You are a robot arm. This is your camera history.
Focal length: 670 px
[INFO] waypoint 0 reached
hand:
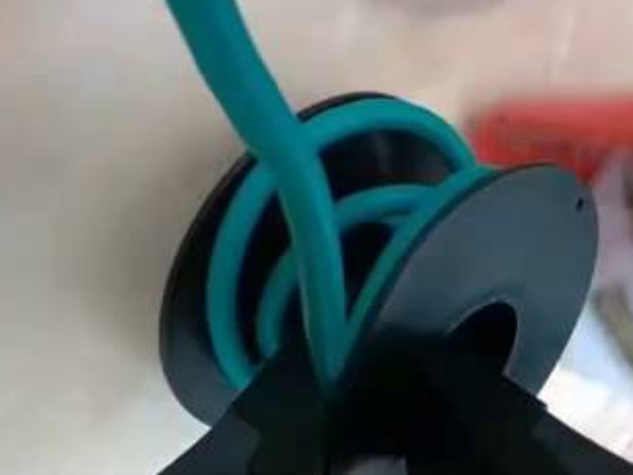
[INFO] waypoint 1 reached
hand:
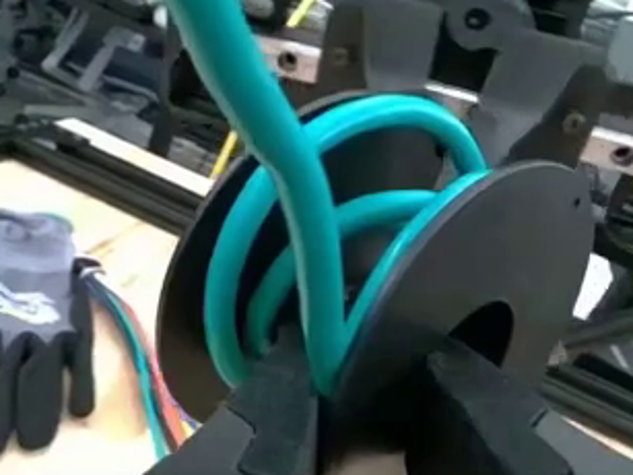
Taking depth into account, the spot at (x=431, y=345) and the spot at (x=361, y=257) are 0.7 in apart.
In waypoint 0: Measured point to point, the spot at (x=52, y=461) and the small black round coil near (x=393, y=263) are 3.4 in apart.
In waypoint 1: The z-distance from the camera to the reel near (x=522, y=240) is 4.0 in.
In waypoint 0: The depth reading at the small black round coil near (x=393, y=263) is 3.2 in.
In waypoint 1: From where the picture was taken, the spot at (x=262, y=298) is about 4.0 in away.
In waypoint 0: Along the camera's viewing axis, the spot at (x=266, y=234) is 4.7 in out.
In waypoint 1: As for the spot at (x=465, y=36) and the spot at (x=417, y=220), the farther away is the spot at (x=465, y=36).
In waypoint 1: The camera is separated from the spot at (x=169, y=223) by 25.1 in.
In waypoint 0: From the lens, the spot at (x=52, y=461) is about 5.0 in away.
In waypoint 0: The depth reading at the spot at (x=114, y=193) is 4.8 in.
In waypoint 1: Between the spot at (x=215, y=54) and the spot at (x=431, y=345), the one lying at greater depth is the spot at (x=431, y=345).
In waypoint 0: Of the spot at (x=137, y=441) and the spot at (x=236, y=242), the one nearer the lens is the spot at (x=236, y=242).
